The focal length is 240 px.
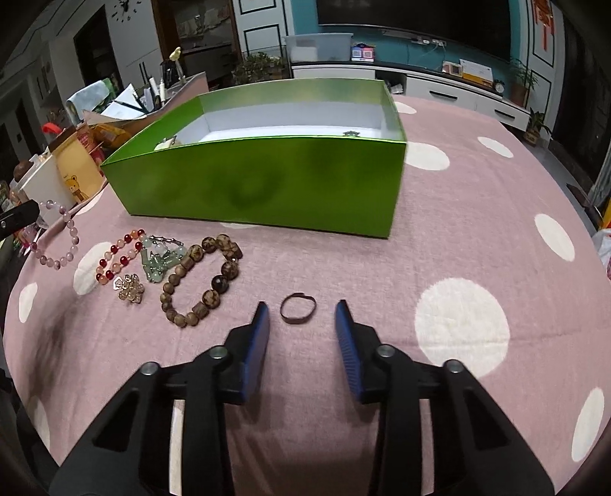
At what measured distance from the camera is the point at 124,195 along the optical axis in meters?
0.192

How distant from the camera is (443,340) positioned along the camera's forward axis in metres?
0.109

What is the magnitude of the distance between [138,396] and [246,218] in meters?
0.146

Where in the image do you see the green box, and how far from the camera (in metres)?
[268,187], 0.149 metres

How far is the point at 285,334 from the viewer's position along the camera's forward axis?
12.5 cm

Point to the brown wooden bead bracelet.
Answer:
[202, 279]

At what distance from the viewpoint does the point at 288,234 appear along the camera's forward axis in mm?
173

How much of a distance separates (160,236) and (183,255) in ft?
0.152

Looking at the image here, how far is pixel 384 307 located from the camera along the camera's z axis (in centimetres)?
12.9

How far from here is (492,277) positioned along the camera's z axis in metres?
0.128

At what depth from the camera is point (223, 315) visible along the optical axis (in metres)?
0.135

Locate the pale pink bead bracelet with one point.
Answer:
(57, 243)

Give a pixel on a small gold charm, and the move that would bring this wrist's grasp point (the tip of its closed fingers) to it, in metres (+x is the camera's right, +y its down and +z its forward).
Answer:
(130, 288), offset (-0.127, -0.006, 0.008)

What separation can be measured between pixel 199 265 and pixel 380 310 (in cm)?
12.8

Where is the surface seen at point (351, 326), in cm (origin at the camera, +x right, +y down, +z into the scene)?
(2.1, 3.4, 9.5)

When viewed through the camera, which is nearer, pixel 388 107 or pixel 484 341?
pixel 484 341

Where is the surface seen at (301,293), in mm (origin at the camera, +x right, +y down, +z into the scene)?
(0, 27, 139)

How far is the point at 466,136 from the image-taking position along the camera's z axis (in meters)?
0.280

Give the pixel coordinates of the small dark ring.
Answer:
[298,308]

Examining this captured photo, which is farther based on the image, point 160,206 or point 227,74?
point 227,74

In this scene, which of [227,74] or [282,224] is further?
[227,74]

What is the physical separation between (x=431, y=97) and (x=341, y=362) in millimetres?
1912
